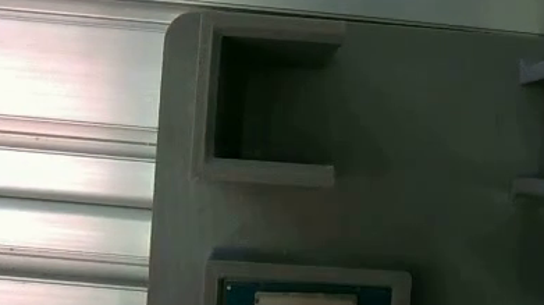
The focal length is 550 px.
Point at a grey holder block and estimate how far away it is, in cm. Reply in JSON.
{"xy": [260, 63], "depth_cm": 15.8}
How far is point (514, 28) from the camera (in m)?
0.170
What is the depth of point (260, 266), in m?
0.154
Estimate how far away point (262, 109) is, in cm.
16.3
